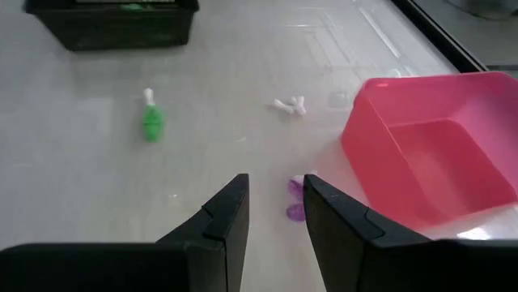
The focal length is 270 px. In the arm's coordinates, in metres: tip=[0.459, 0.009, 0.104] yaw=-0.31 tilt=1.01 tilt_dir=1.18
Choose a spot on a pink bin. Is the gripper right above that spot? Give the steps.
Pink bin: at (428, 154)
Going straight down, the gripper lands at: (254, 256)
Error right in the picture ~ 0.186 m
Error up in the picture ~ 0.109 m
Picture right, in the arm's axes = (cos(yaw), sin(yaw)) = (cos(-0.31), sin(-0.31)) = (0.952, -0.305)
Picture up, in the arm's axes = (-sin(yaw), cos(yaw)) = (0.305, 0.952)
Move = error right * picture right + error up * picture up = 0.186 * (0.952, -0.305) + 0.109 * (0.305, 0.952) = (0.210, 0.047) m
New position = tip + move = (0.459, 0.009) + (0.210, 0.047) = (0.669, 0.056) m
Length of the move = sqrt(0.210**2 + 0.047**2) = 0.215 m
Lined up (within 0.02 m)? 0.215 >= 0.02, so no
